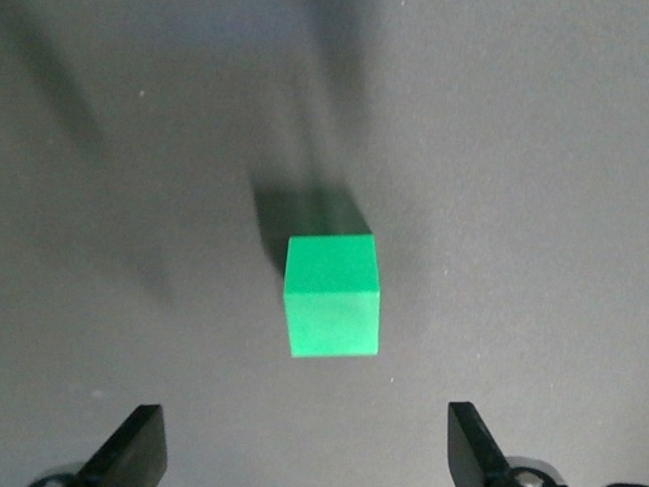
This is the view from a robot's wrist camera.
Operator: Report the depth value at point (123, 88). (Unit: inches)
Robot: roughly 6.4 inches
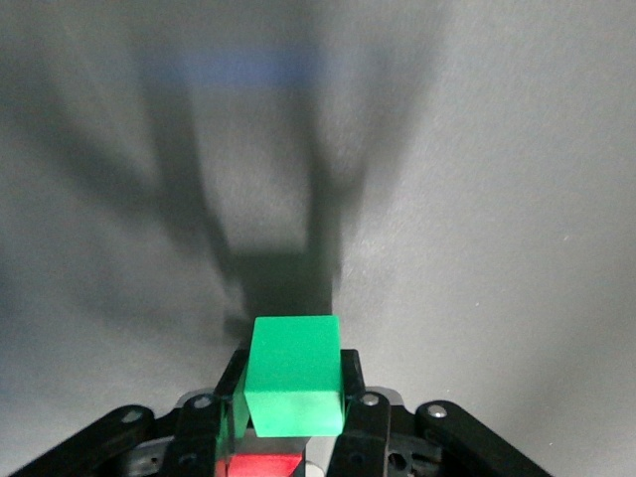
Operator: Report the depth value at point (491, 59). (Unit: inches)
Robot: roughly 4.5 inches
